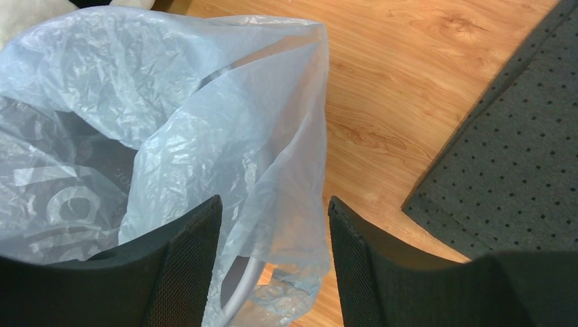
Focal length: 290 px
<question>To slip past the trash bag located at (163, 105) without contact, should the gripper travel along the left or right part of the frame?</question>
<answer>right</answer>
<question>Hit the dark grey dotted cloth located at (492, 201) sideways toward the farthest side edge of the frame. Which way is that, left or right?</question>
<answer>left</answer>
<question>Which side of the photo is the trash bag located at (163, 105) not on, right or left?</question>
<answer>right</answer>
